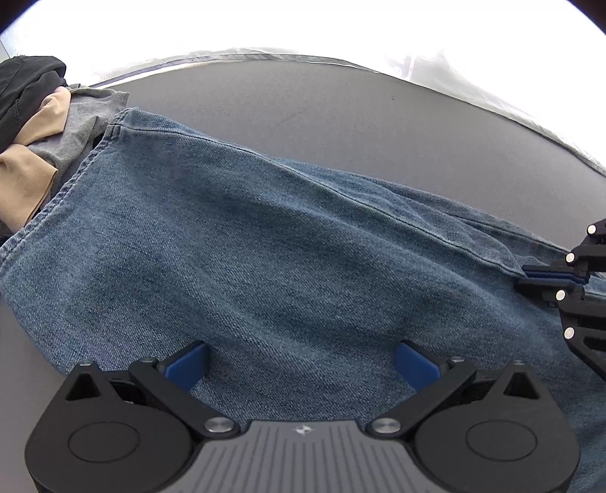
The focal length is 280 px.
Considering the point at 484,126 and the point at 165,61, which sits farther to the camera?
the point at 165,61

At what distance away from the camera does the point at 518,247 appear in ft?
0.520

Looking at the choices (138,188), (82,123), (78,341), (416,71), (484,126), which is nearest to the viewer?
(78,341)

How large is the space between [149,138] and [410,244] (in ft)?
0.584

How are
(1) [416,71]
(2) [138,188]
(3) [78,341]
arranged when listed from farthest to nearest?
1. (1) [416,71]
2. (2) [138,188]
3. (3) [78,341]

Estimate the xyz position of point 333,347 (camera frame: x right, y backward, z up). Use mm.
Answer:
(15, -128, -34)

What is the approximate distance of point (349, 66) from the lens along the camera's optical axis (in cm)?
28.0

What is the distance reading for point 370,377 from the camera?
0.124 m

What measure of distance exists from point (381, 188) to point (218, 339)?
12.8 centimetres

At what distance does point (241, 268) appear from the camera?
5.37 inches

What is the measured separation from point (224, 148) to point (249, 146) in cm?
6.2

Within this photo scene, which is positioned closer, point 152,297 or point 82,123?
point 152,297

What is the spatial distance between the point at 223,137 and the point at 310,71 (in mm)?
157

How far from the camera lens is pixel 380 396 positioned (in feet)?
0.395

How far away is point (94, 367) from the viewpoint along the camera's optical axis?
0.074m

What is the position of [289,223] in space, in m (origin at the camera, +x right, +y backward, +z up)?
(-0.006, -0.140, 0.026)

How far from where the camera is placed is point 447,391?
71 mm

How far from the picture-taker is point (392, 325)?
13.0 centimetres

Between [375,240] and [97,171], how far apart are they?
19.2 cm

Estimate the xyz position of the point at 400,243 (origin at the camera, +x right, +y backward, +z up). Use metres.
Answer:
(0.054, -0.146, 0.017)

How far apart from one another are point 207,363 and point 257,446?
0.253ft

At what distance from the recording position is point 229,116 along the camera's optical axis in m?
0.222

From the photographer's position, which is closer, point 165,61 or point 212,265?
point 212,265
